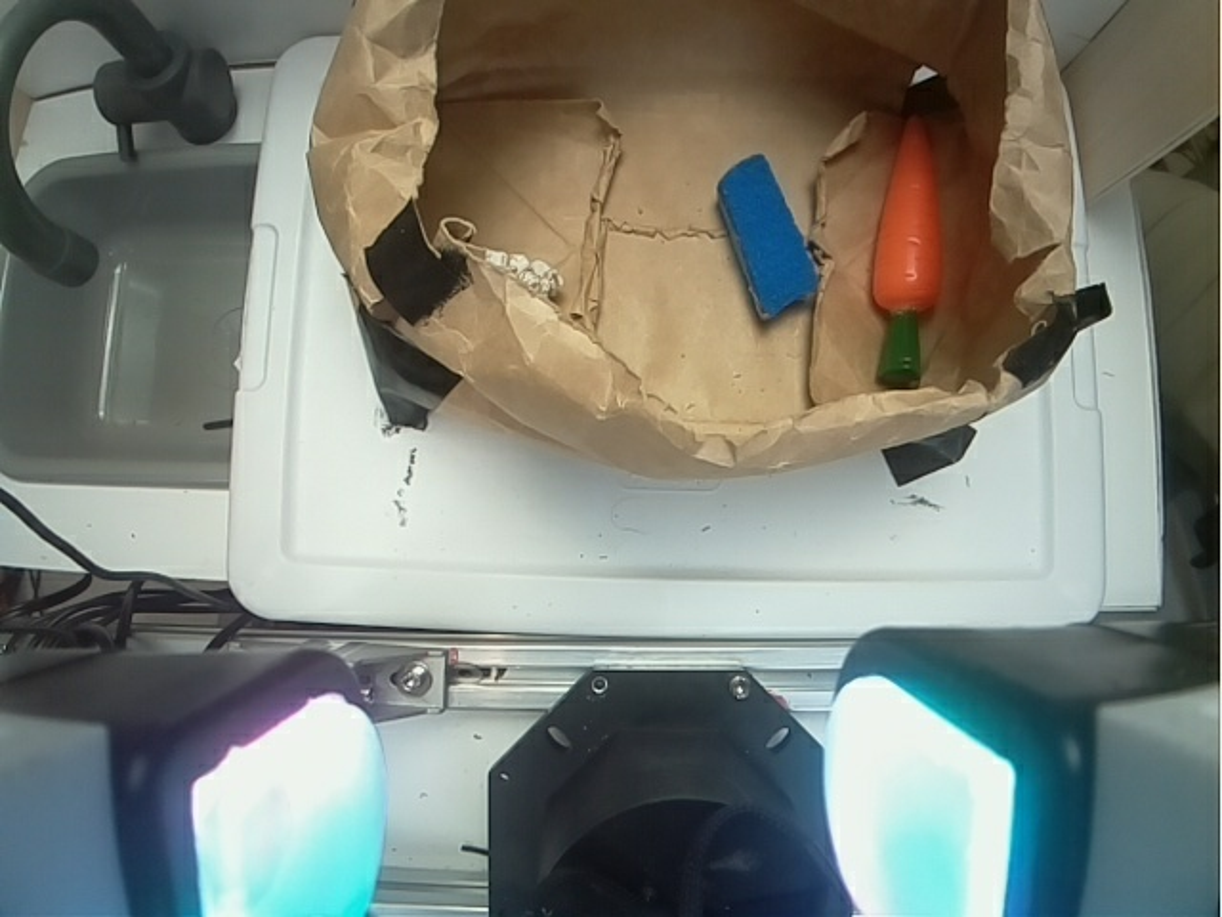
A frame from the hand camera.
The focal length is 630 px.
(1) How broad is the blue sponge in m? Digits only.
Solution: 0.029
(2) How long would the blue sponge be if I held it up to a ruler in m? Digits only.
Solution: 0.072
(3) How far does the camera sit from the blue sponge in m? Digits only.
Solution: 0.283
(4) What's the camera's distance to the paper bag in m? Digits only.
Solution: 0.173
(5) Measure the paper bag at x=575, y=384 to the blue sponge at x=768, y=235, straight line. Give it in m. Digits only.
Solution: 0.162
